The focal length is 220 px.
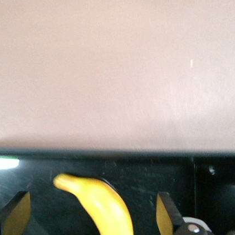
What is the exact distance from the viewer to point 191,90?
28.2 cm

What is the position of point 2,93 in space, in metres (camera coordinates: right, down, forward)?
(-0.142, -0.030, 0.258)

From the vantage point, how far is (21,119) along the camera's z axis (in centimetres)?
25.7

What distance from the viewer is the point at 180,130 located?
0.274 metres

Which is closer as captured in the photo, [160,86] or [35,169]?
[35,169]

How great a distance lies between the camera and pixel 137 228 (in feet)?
0.827

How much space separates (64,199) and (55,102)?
117 millimetres

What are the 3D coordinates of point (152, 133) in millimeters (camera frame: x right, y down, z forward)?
(44, 20, 270)

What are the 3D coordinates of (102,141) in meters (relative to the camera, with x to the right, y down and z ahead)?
(-0.018, 0.030, 0.263)

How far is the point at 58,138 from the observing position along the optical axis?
0.258 m

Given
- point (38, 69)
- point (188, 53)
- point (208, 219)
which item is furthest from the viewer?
point (188, 53)

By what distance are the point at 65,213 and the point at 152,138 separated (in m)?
0.138

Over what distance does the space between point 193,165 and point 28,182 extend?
0.653ft

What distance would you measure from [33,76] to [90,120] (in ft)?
0.290

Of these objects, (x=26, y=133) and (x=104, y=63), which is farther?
(x=104, y=63)

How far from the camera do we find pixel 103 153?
0.775ft

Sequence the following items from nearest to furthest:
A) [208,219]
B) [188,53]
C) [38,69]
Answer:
[208,219] → [38,69] → [188,53]

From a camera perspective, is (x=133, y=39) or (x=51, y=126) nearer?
(x=51, y=126)

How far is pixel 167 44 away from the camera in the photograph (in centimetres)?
28.7

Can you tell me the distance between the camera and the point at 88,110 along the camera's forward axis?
266mm

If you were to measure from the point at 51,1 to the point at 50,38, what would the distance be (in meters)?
0.051

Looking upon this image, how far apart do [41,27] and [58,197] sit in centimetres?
21.3

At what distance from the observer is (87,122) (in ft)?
0.867
